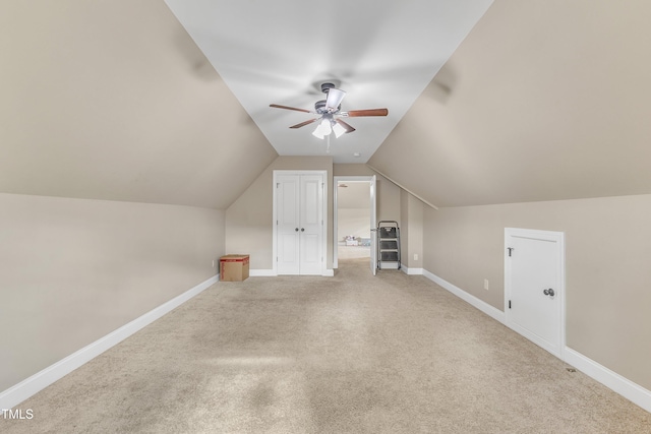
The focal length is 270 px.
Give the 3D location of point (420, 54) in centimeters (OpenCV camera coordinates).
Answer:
(72, -122, 204)

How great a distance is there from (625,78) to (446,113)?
1.33 m

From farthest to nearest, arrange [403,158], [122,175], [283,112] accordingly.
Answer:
[403,158]
[283,112]
[122,175]

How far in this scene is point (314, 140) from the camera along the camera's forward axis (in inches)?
175

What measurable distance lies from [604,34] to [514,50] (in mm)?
436

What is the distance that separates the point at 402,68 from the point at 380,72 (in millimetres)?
182

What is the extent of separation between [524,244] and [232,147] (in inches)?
142

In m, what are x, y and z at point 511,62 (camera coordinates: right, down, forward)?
(1.15, -0.96, 1.68)

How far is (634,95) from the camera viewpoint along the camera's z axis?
1.34 meters

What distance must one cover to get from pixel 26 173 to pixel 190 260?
2.56 metres

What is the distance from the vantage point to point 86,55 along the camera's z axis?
1453 mm

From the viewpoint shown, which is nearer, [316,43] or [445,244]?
[316,43]

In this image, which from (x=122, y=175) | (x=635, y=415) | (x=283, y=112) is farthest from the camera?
(x=283, y=112)

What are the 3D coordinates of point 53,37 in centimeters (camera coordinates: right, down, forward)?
(-129, -85, 129)

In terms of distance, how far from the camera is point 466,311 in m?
3.55

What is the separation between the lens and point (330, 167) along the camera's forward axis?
5.57 m

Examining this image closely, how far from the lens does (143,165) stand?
2.53m

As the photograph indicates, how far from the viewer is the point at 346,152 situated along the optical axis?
5207mm

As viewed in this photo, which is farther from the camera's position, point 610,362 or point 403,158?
point 403,158

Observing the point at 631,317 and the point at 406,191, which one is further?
the point at 406,191

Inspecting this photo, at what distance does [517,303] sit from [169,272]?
164 inches

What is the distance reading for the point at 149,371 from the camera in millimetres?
2178

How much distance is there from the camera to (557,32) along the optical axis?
1363 mm
